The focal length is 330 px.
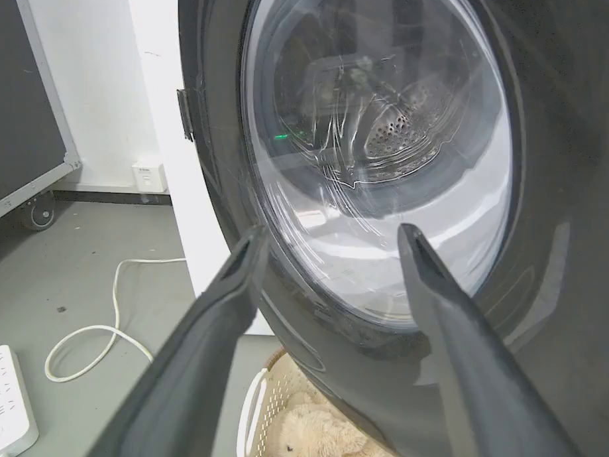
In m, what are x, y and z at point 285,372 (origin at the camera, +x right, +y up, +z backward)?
(-0.028, -0.220, -0.507)

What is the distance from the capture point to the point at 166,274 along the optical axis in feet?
2.88

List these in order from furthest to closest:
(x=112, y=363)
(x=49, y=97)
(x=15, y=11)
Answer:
(x=49, y=97) → (x=15, y=11) → (x=112, y=363)

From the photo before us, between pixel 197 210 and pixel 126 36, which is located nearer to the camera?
pixel 197 210

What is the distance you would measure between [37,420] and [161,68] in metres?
0.61

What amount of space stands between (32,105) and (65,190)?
0.34 m

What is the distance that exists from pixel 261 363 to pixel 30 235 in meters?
0.91

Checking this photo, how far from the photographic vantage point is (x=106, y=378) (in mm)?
640

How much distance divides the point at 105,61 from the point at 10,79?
0.750ft

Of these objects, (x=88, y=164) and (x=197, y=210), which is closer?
(x=197, y=210)

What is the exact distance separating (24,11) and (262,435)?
1.18 meters

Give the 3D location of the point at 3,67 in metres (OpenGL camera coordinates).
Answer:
(-0.767, 0.409, -0.848)

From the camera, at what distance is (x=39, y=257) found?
0.97 metres

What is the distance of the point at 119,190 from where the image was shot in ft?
3.86

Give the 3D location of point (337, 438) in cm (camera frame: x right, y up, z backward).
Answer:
(4.0, -25.6, -39.7)

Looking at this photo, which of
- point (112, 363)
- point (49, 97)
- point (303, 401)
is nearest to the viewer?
point (303, 401)

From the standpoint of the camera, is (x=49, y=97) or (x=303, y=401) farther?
(x=49, y=97)

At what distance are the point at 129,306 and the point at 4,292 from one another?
34.7cm

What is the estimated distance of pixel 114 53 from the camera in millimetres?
928

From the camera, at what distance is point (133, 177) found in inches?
44.98

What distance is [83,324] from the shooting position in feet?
2.47

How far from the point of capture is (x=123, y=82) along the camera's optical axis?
0.97 metres

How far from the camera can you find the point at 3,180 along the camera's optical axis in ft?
2.93
